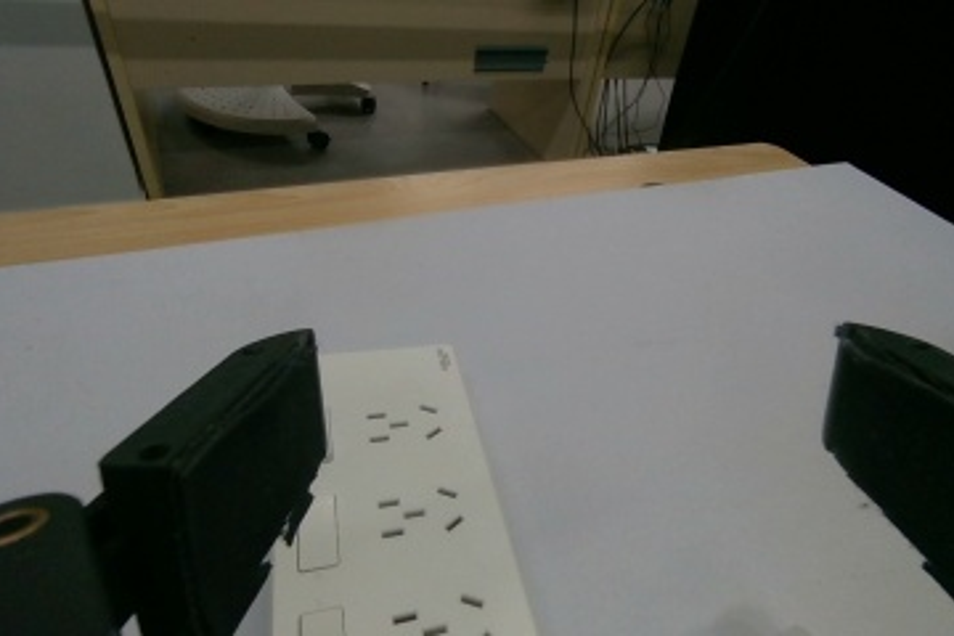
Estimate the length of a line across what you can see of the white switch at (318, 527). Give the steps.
Physical span ≈ 2.6 cm
Edges: (318, 496), (318, 568)
Span in the image = 568 - 496 = 72 px
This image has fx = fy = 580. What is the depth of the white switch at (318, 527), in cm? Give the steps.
Depth = focal length · physical span / span in the image = 580 · 2.6 / 72 = 20.9 cm
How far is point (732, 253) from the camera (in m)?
0.459
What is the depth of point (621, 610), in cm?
22.8
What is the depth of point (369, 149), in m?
1.738
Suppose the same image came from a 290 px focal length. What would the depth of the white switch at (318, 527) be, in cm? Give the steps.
Depth = focal length · physical span / span in the image = 290 · 2.6 / 72 = 10.5 cm
